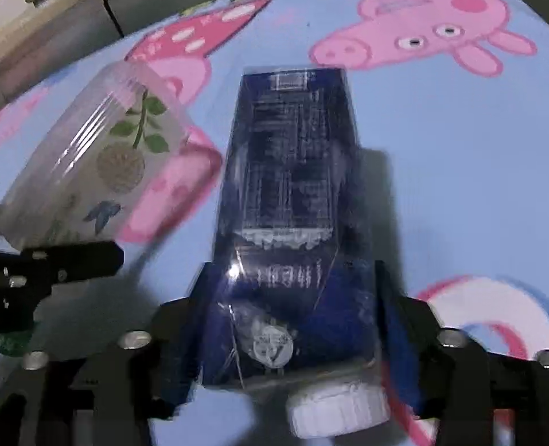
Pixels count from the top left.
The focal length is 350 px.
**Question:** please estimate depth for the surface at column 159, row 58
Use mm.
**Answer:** Looks like 338 mm.

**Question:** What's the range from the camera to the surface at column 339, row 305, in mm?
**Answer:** Roughly 86 mm from the viewpoint.

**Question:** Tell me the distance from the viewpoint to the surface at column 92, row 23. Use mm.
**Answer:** Looks like 650 mm.

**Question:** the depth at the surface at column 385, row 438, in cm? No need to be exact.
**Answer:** Its depth is about 10 cm.

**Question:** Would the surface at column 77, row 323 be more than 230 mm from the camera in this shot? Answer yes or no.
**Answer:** No.

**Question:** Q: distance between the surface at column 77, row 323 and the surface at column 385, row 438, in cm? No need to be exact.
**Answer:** Roughly 17 cm in a straight line.

